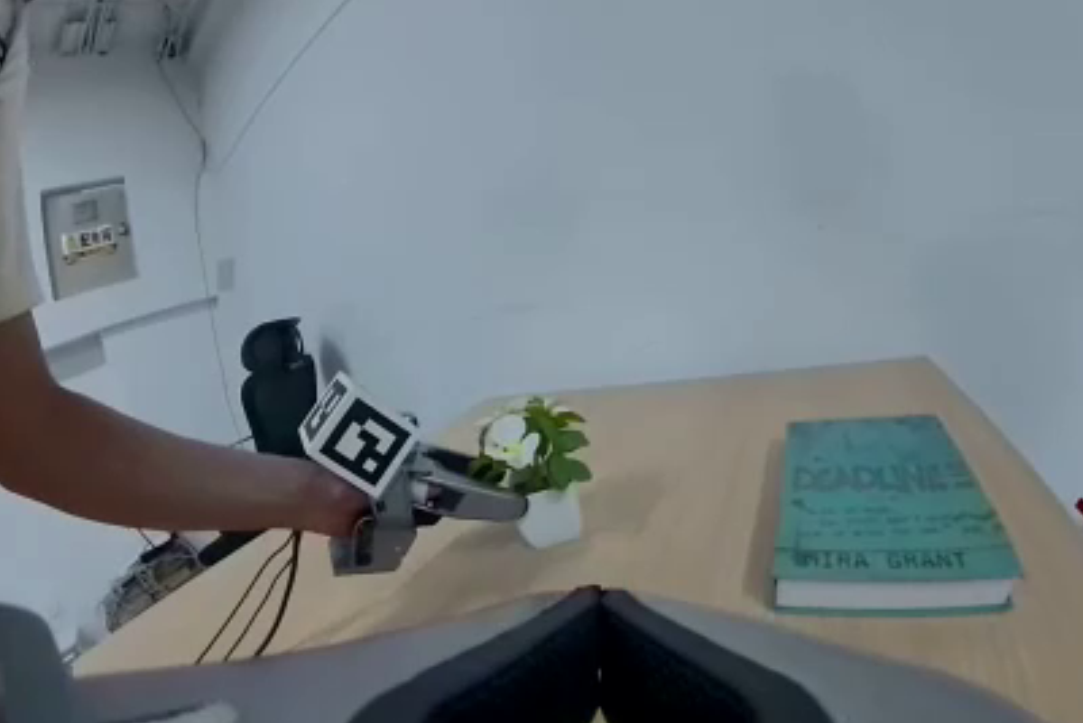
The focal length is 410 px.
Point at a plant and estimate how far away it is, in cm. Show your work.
Location: (532, 442)
Edges: (482, 453), (586, 436)
Span in pixels = sqrt((586 - 482)**2 + (453 - 436)**2) = 105 px
Real span ~ 9.8 cm
Distance = focal length * real span / span in pixels = 410 * 9.8 / 105 = 38.3 cm
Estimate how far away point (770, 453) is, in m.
0.468
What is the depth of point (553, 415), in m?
0.386
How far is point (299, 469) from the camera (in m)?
0.280
